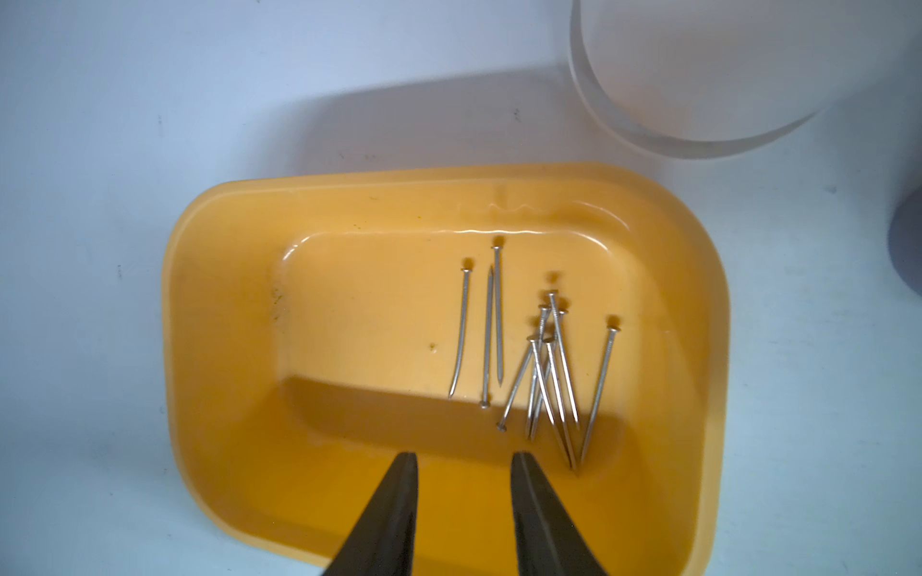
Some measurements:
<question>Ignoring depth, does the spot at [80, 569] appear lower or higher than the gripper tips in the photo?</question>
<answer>lower</answer>
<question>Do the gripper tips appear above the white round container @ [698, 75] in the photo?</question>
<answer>no</answer>
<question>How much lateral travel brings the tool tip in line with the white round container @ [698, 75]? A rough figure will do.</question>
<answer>right by 11 cm</answer>
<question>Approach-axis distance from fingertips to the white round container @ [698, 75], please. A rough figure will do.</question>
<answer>11 cm</answer>
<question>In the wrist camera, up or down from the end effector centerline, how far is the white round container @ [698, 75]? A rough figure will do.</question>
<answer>up by 10 cm</answer>
